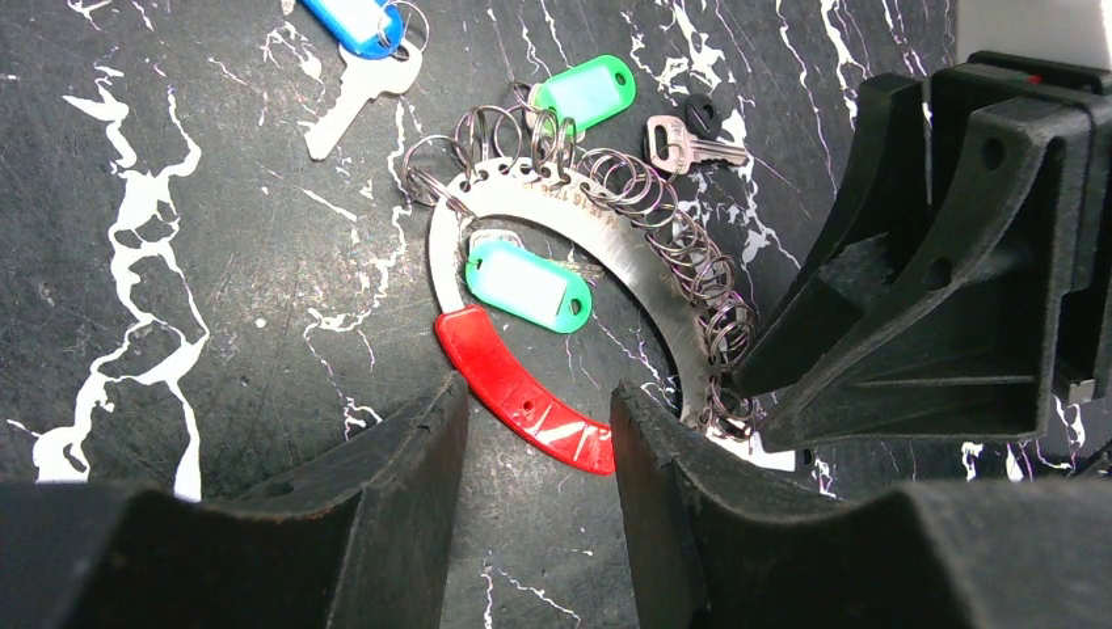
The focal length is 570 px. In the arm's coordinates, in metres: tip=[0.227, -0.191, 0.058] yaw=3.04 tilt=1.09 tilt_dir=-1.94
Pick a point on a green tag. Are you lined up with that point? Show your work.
Green tag: at (516, 281)
Spot straight below the gripper: (483, 391)
Error right in the image ~ 0.011 m
Error up in the image ~ 0.038 m
Image right, in the arm's axes = (cos(yaw), sin(yaw)) = (cos(3.04), sin(3.04)) = (-0.995, 0.101)
Image up, in the arm's axes = (-sin(yaw), cos(yaw)) = (-0.101, -0.995)
Move = error right * image right + error up * image up = 0.011 * (-0.995, 0.101) + 0.038 * (-0.101, -0.995) = (-0.015, -0.037) m
New position = tip + move = (0.227, -0.191) + (-0.015, -0.037) = (0.212, -0.228) m
Length of the move = sqrt((-0.015)**2 + (-0.037)**2) = 0.040 m
Lined up (within 0.02 m)? 0.040 >= 0.02, so no
